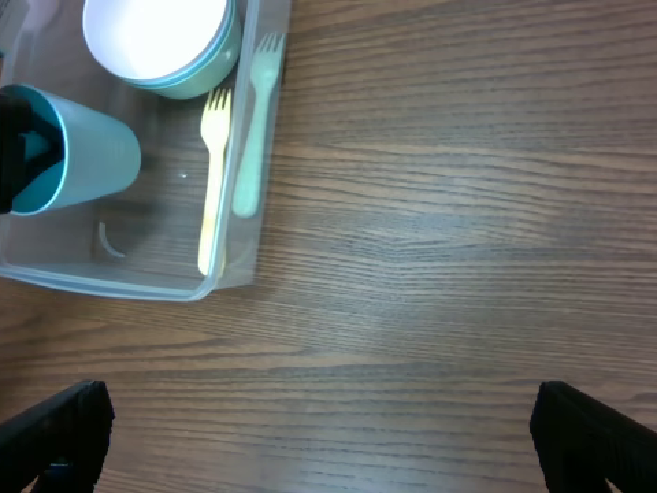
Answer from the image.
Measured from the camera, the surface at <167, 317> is 14.6 inches away.
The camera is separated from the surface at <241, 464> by 13.7 inches.
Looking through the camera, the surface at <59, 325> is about 15.4 inches away.
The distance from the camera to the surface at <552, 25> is 13.2 inches.
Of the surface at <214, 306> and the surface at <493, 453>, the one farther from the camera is the surface at <214, 306>.
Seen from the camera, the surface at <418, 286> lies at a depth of 13.2 inches.
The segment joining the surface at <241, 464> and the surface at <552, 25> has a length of 16.3 inches.
